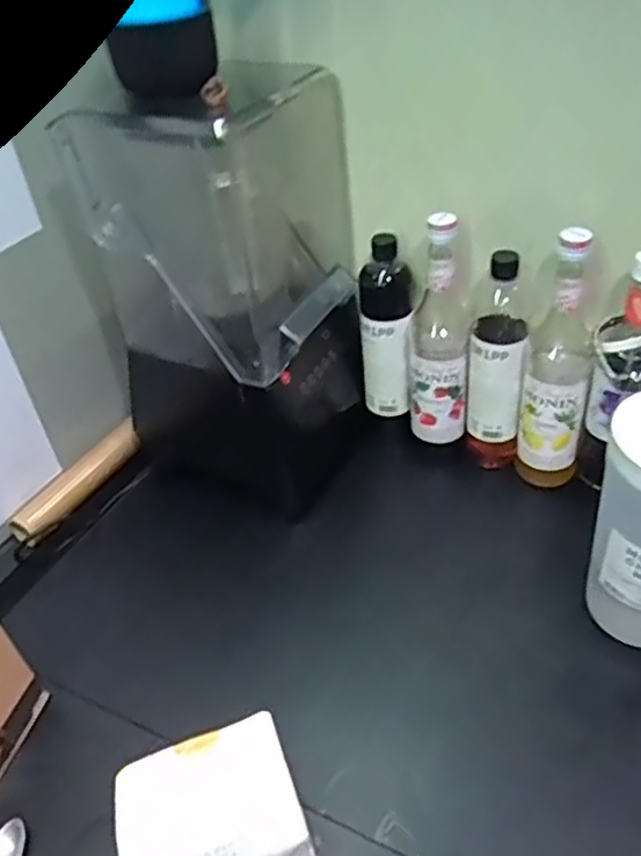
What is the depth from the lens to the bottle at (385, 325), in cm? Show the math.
Edge pixels: (385, 232), (385, 418)
Real span across the view: about 22.8 cm
Span in pixels = 418 - 232 = 186 px
Focal length: about 710 px
Distance from the camera = focal length * real span / span in pixels = 710 * 22.8 / 186 = 87.0 cm
